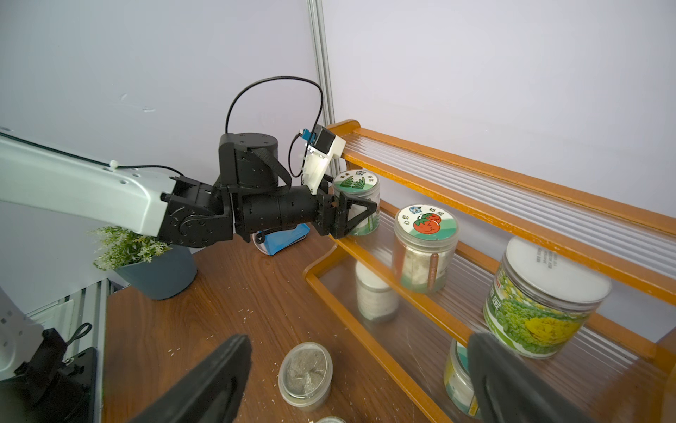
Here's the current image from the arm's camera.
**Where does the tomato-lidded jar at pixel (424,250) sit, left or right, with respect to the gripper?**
right

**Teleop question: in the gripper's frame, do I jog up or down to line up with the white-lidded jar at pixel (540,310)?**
down

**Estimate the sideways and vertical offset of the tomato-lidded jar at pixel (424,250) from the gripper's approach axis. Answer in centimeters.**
right 9.5 cm; down 8.5 cm

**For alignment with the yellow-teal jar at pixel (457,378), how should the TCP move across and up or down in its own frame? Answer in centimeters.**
right 14.2 cm; down 23.3 cm

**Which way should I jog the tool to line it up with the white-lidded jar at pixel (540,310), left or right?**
right

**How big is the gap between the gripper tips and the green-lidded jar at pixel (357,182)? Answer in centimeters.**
about 33.6 cm

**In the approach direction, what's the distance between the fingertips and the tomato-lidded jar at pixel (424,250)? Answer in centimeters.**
about 18.7 cm

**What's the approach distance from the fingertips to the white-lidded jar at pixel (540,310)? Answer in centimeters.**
about 10.0 cm

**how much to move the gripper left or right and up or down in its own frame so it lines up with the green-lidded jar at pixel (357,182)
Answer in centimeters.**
right 1.4 cm; down 5.4 cm

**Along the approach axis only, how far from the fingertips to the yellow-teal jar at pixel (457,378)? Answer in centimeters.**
about 12.7 cm

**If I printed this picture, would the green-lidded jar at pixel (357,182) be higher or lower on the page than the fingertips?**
higher

